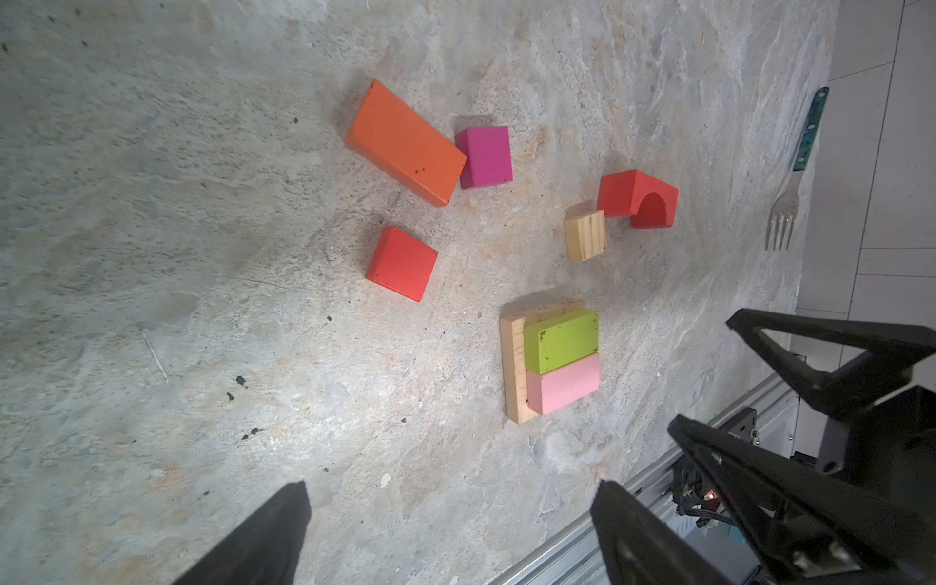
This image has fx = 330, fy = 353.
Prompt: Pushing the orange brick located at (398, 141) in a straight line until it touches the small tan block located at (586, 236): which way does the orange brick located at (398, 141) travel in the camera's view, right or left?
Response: right

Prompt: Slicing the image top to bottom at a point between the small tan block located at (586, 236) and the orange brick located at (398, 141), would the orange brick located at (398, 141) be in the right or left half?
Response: left

